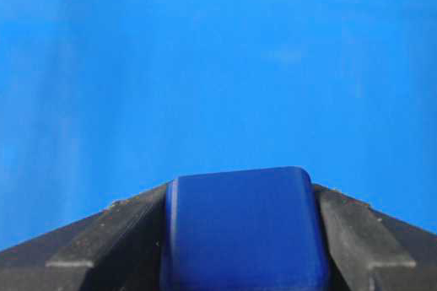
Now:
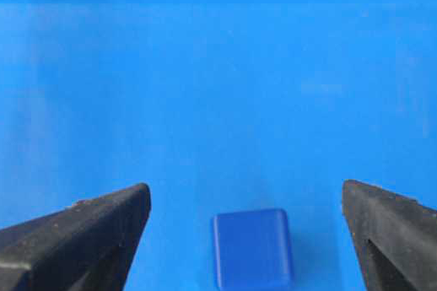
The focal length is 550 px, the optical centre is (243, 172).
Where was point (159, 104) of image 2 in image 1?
[155, 31]
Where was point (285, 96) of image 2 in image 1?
[252, 33]
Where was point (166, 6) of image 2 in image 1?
out of view
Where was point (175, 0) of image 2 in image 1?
out of view
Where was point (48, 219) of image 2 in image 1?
on the gripper
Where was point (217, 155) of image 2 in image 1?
[198, 72]
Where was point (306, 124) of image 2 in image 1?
[266, 55]
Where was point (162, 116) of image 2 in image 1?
[157, 41]
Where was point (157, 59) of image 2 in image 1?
out of view
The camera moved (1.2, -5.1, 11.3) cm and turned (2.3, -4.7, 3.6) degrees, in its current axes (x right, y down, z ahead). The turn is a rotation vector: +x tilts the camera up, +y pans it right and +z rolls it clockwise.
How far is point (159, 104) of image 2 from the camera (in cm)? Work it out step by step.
In image 1: (155, 31)
Lens distortion: small
With the camera's turn undone = (155, 31) rotated by (-2.3, 4.7, -3.6) degrees = (194, 60)
Shift in y = 60 - 104 = -44 px
Pixels from centre = 60 - 172 = -112 px
Depth = (focal length * move down - pixels from centre * move ahead) / shift = (550 * (-5.1) - (-112) * 11.3) / (-44) = (-2805 - (-1265.6)) / (-44) = -1539.4 / (-44) = 35.0 cm
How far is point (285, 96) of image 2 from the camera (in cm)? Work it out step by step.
In image 1: (252, 33)
Lens distortion: small
With the camera's turn undone = (252, 33) rotated by (-2.3, 4.7, -3.6) degrees = (289, 54)
Shift in y = 54 - 96 = -42 px
Pixels from centre = 54 - 172 = -118 px
Depth = (focal length * move down - pixels from centre * move ahead) / shift = (550 * (-5.1) - (-118) * 11.3) / (-42) = (-2805 - (-1333.4)) / (-42) = -1471.6 / (-42) = 35.0 cm
